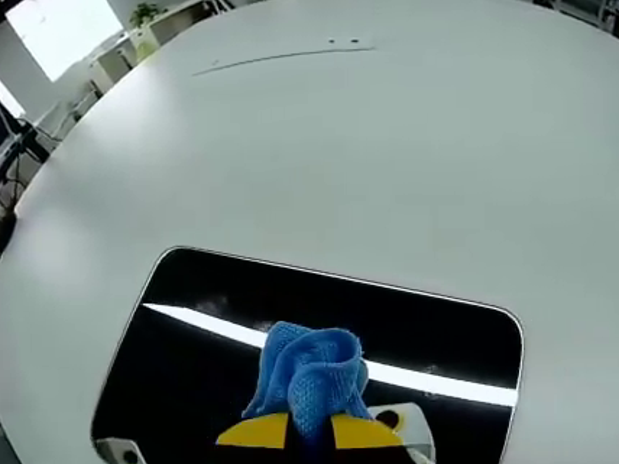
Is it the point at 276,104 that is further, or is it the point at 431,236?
the point at 276,104

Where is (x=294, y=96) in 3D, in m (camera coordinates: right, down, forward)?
(-0.014, -0.144, 0.298)

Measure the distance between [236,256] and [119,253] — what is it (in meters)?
0.13

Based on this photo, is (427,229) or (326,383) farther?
(427,229)

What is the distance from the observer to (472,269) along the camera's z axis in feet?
0.48

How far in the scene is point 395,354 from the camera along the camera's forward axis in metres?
0.13

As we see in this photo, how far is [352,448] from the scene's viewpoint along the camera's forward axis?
72 millimetres

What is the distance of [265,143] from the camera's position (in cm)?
25.6

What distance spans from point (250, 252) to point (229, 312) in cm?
4.2

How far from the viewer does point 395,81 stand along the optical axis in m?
0.28

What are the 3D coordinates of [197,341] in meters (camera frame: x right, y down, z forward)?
(-0.063, 0.061, 0.155)

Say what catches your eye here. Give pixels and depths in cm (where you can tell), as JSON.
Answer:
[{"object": "dark rectangular mirror", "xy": [204, 383]}, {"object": "bunched blue cleaning cloth", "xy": [311, 373], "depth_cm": 9.8}]

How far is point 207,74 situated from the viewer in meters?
0.43

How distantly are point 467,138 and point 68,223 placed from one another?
435 mm

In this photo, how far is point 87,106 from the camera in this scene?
339.9cm

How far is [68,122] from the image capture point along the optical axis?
3.19 metres

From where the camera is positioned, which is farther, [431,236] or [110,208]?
[110,208]

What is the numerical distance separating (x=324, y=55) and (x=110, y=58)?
15.788 feet
